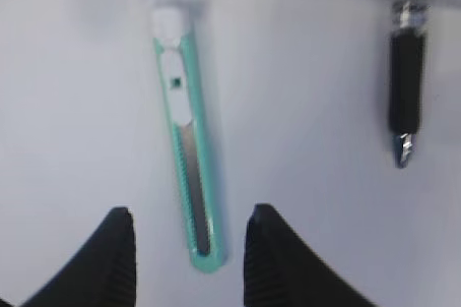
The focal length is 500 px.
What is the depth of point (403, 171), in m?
0.20
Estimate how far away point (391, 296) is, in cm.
22.4
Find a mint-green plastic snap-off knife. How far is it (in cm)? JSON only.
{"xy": [176, 51], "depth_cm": 20.1}
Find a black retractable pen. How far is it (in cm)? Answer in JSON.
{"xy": [404, 69], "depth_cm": 18.3}
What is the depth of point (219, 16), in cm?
20.2
